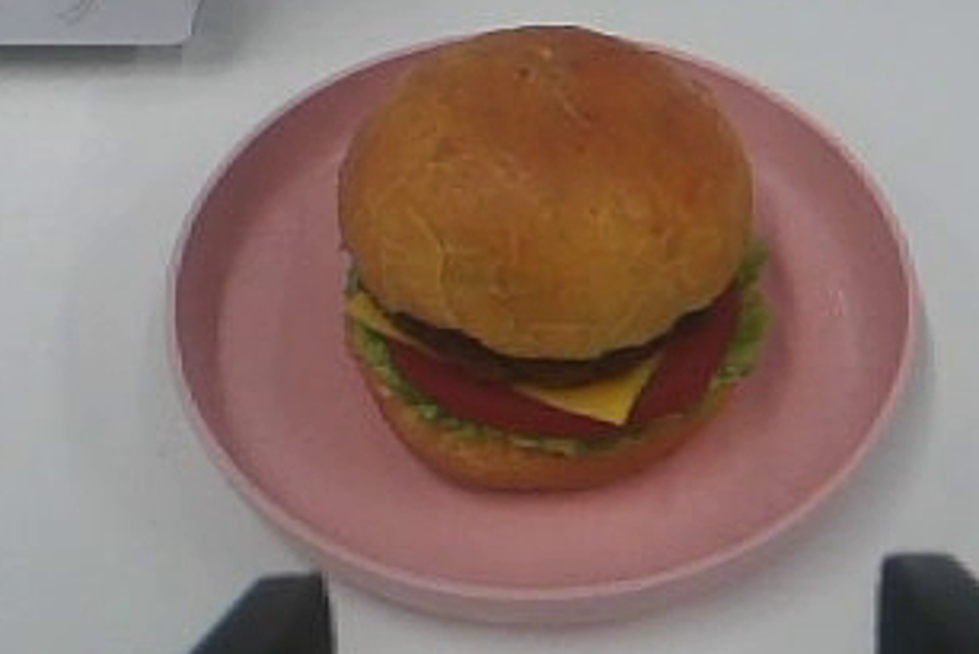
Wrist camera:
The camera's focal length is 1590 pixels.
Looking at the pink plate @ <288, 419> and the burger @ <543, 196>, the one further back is the pink plate.
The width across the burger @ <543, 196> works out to 10.0 cm.
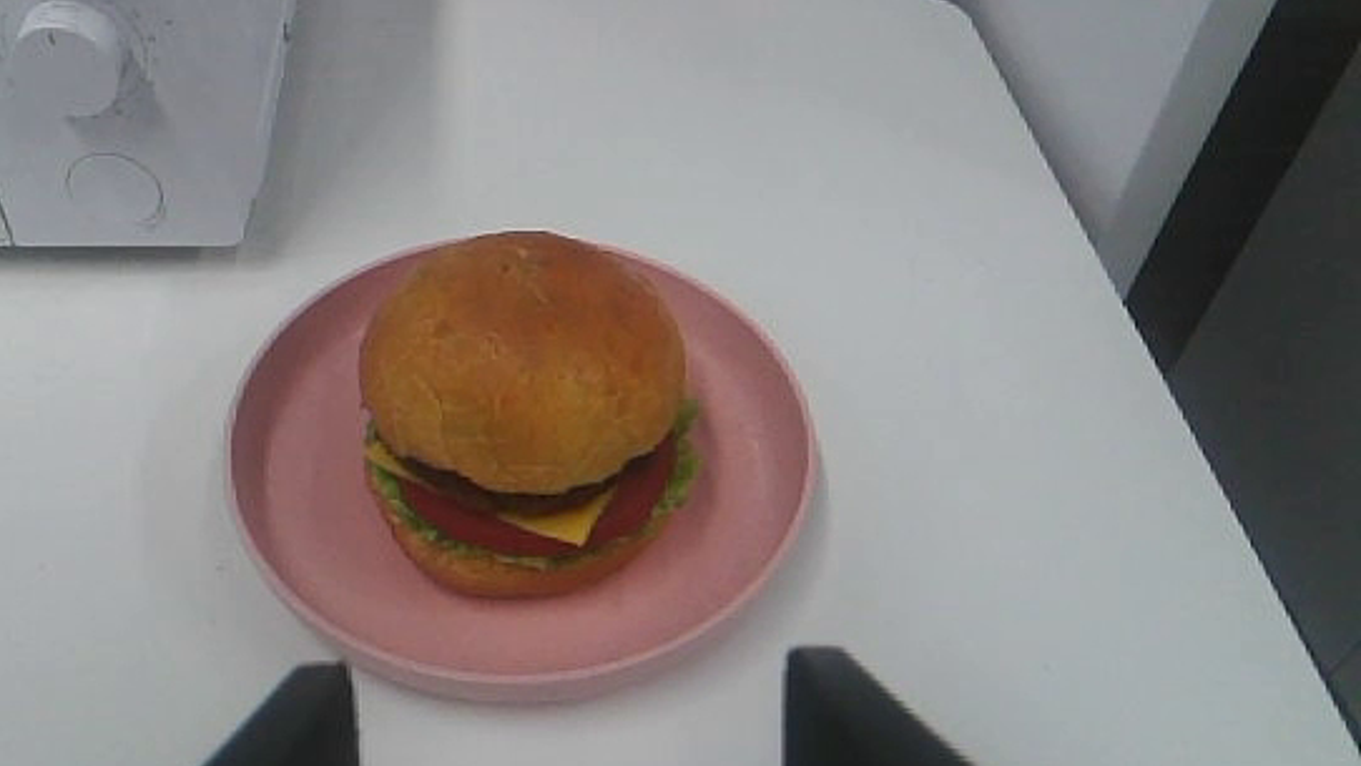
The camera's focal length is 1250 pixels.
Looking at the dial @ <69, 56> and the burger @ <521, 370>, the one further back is the dial.
